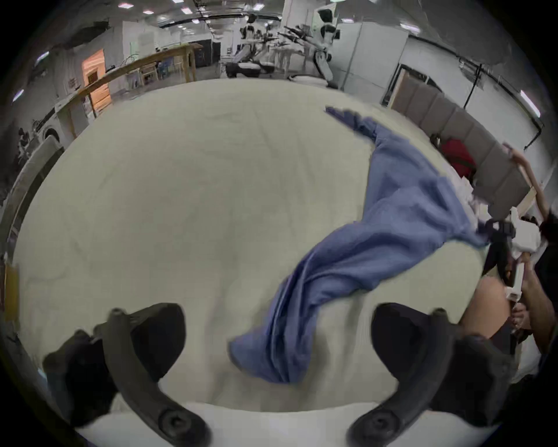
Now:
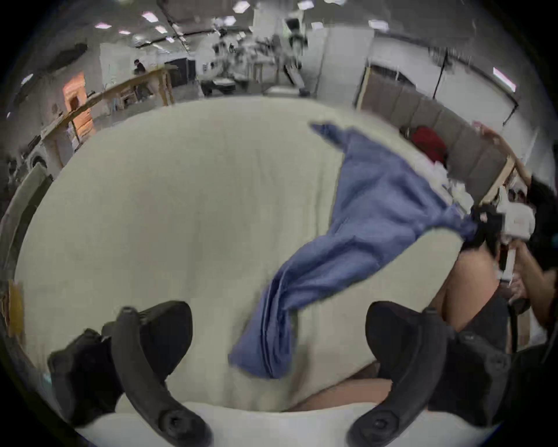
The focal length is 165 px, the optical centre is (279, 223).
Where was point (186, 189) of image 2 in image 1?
[206, 174]
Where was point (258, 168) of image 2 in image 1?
[297, 160]
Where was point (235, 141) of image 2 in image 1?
[267, 125]
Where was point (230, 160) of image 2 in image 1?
[263, 145]
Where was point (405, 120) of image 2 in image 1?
[436, 129]
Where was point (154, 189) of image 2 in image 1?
[166, 171]
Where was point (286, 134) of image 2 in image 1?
[324, 125]
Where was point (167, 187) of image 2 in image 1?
[183, 170]
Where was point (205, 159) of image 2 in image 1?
[232, 140]
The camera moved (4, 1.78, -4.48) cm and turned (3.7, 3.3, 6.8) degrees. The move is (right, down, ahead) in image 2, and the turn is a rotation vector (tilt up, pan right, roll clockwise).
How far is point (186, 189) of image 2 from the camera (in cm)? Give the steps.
Same point in image 1: (206, 174)
Lens distortion: too large to triangulate
Estimated depth ≈ 23.8 cm
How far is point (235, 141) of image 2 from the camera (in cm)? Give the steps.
Same point in image 1: (267, 125)
Lens distortion: too large to triangulate
Estimated depth ≈ 35.0 cm
